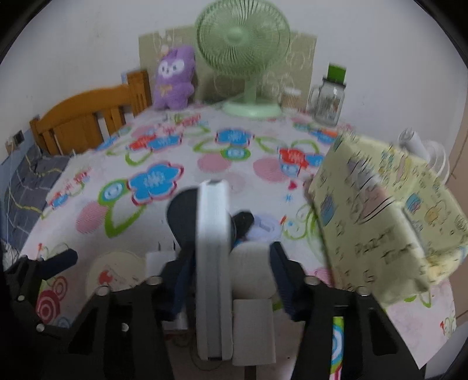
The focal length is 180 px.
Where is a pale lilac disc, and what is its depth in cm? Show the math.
Pixel: (265, 228)
Opposite edges: (251, 226), (281, 229)
Size in pixels = √((281 − 251)² + (229 − 226)²) = 30 px
Real size ≈ 3.0 cm
Distance = focal length × real size ÷ size in pixels = 180 × 3.0 ÷ 30 = 18.0 cm
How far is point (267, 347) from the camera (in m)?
0.078
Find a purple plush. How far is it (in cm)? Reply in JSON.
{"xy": [174, 79], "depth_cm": 41.4}
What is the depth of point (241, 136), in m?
0.336
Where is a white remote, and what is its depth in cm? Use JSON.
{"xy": [213, 263], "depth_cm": 10.2}
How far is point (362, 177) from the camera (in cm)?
10.8
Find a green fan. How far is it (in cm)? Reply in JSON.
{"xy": [243, 55], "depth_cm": 28.7}
